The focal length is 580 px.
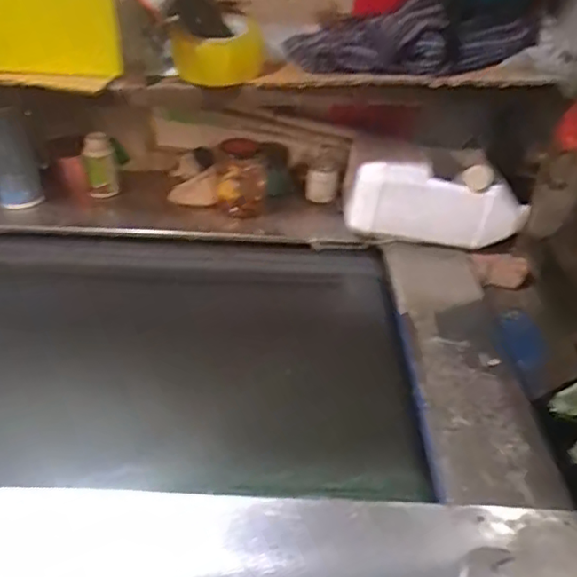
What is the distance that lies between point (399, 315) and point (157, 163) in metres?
0.584

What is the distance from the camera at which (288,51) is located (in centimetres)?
82.9

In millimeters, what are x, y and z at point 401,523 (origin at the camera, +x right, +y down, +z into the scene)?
(105, 218, 541)

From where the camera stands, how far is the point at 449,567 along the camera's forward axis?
0.510 m

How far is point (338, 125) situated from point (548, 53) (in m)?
0.351

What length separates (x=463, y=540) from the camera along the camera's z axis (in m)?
0.531

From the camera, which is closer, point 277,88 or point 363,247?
point 277,88

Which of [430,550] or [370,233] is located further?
[370,233]

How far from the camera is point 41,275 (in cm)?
87.8

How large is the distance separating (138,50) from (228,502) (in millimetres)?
580

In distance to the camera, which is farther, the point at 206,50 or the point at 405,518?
the point at 206,50

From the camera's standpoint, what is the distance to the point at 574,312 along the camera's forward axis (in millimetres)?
908

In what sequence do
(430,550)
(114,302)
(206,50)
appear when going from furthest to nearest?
1. (114,302)
2. (206,50)
3. (430,550)

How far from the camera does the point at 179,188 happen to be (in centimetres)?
102.2

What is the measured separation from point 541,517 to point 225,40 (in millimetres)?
660

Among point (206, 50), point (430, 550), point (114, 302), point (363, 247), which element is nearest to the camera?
point (430, 550)

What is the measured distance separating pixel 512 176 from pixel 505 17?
0.270 metres

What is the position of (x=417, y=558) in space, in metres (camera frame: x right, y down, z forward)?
(0.114, 0.239, 0.516)

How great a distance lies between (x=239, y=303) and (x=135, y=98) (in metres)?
0.323

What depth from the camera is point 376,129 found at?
106.6cm

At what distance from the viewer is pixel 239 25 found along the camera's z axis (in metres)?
0.774

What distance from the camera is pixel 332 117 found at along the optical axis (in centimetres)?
102.3

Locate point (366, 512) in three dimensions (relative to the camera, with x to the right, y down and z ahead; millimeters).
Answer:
(73, 211, 549)
